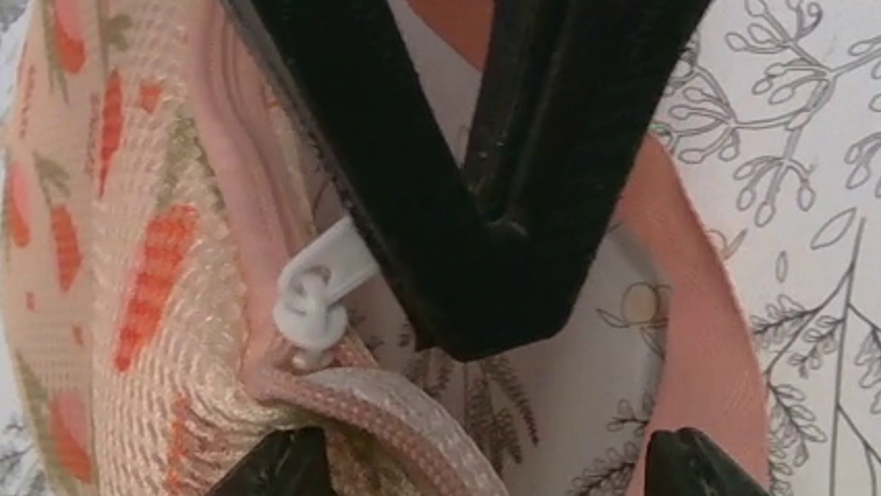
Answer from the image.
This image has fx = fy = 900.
**Is the gripper positioned left of the white zip slider @ <330, 266>? Write 1 for yes and 0 for no.**
0

**In the photo, is the bag @ <179, 167> further right or further left than the white zip slider @ <330, 266>?**
Left.

**Is a 2 centimeters forward movement of the gripper going to undershoot the bag @ <179, 167> with the fingertips? Write 1 for yes and 0 for no.**
1

**For reaching the white zip slider @ <330, 266>, does the bag @ <179, 167> go up or down in the picture?**
Down.

